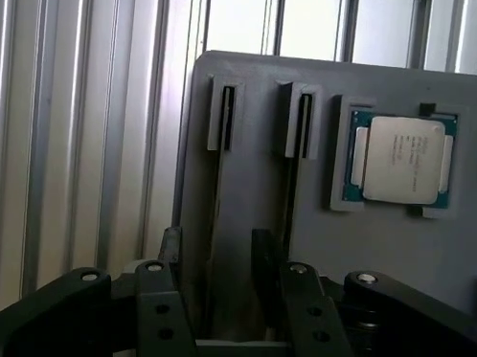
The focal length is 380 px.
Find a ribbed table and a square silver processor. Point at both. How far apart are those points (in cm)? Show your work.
Ribbed table: at (25, 136), depth ≈ 20.4 cm
Square silver processor: at (398, 159), depth ≈ 18.4 cm
Gap in the image plane ≈ 19.2 cm
Depth gap = 20.4 − 18.4 = 2.0 cm
Straight-line distance = √(gap in the image plane² + depth gap²) = √(19.2² + 2.0²) = 19.3 cm
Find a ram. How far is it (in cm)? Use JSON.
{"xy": [214, 204], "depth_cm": 19.6}
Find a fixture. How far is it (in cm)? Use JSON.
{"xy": [380, 251], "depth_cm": 19.9}
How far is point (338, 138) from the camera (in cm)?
18.6
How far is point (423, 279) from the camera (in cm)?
20.0
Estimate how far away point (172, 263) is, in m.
0.12
